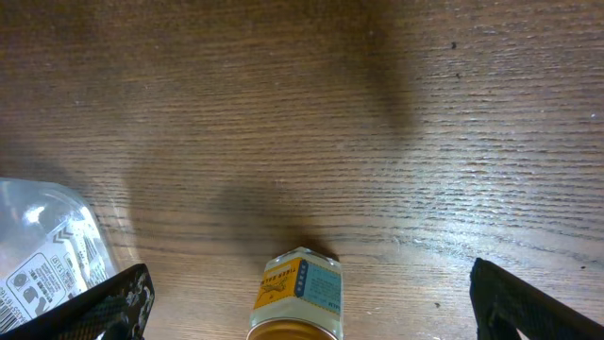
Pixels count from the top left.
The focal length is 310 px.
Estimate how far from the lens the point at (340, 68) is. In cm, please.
approx. 11.2 centimetres
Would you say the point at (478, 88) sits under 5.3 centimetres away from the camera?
no
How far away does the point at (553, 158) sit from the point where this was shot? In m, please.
approx. 0.117 metres
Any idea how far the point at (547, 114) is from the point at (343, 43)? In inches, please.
approx. 3.1 inches
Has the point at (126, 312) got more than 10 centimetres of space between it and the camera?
no
